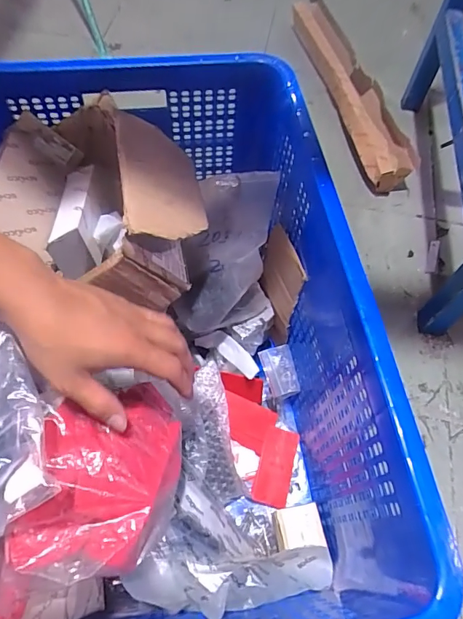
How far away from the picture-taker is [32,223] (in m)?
0.479

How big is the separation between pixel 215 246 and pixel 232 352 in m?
0.153

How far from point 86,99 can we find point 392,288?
0.561 meters

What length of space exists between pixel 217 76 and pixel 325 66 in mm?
499

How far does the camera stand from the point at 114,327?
1.174 feet

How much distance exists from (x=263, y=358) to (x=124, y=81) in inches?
15.63

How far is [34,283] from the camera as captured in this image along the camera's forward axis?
0.340 metres

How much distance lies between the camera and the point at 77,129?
558 millimetres

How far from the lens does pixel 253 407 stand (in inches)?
23.91

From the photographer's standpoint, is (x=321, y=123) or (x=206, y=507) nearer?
(x=206, y=507)

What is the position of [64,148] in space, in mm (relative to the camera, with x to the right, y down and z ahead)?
(-217, -209, 560)

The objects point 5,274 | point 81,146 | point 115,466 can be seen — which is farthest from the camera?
point 81,146

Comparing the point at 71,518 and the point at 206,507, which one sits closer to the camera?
the point at 71,518

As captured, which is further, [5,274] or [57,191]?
[57,191]

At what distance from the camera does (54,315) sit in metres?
0.337

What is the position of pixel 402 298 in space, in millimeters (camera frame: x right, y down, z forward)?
(299, -19, 745)

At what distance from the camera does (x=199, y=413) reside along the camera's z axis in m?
0.511

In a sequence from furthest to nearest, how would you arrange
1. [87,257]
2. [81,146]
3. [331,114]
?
[331,114]
[81,146]
[87,257]

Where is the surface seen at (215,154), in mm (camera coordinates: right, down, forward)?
(-24, -231, 642)

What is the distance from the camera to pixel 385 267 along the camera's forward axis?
2.555 feet

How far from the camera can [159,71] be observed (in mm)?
522

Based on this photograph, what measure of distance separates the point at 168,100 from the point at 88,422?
0.413m

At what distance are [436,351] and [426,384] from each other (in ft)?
0.211
